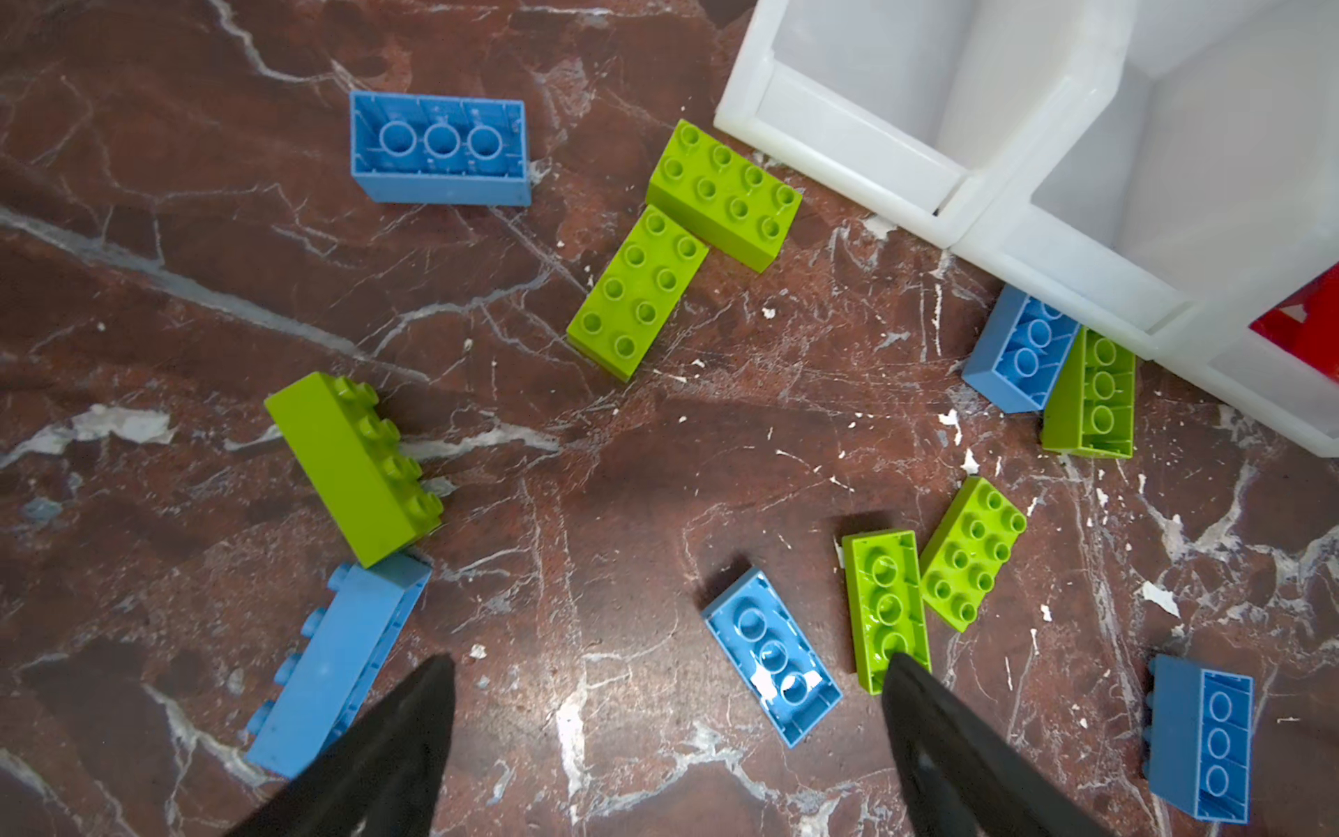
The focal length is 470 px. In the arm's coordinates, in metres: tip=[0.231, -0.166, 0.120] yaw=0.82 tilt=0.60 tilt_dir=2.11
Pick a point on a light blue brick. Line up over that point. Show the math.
Light blue brick: pixel (1025, 344)
Going straight down, the gripper lands at: (614, 571)
Offset right in the picture ~ 0.198 m
Offset up in the picture ~ 0.097 m
Picture right, in the arm's axes = (cos(yaw), sin(yaw)) = (cos(0.82), sin(0.82)) = (0.682, 0.731)
Picture up, in the arm's axes = (-sin(yaw), cos(yaw)) = (-0.731, 0.682)
Move = offset right * picture right + offset up * picture up = 0.198 * (0.682, 0.731) + 0.097 * (-0.731, 0.682) = (0.064, 0.211) m
Goal = tip + move = (0.231, -0.166) + (0.064, 0.211) = (0.295, 0.045) m
Length of the move = sqrt(0.064**2 + 0.211**2) = 0.220 m
Lined up before moving (within 0.02 m)? 0.220 >= 0.02, so no
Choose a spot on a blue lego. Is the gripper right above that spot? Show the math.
Blue lego: pixel (750, 623)
Going straight down, the gripper lands at: (614, 571)
Offset right in the picture ~ 0.060 m
Offset up in the picture ~ -0.022 m
Picture right, in the arm's axes = (cos(yaw), sin(yaw)) = (cos(0.82), sin(0.82)) = (0.682, 0.731)
Picture up, in the arm's axes = (-sin(yaw), cos(yaw)) = (-0.731, 0.682)
Move = offset right * picture right + offset up * picture up = 0.060 * (0.682, 0.731) + (-0.022) * (-0.731, 0.682) = (0.057, 0.029) m
Goal = tip + move = (0.231, -0.166) + (0.057, 0.029) = (0.288, -0.137) m
Length of the move = sqrt(0.057**2 + 0.029**2) = 0.064 m
Lined up (within 0.02 m)? 0.064 >= 0.02, so no
